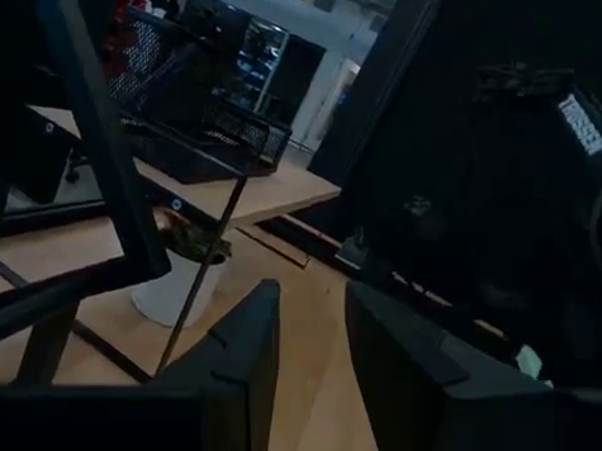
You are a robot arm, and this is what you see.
Operator: If the gripper were to line up with the white pot at <159, 294>, would it shift left or right?
Robot: left
Operator: Tool tip moves 400 mm along its heading. Still short of the white pot at <159, 294> afterwards? (yes/no)
Robot: No
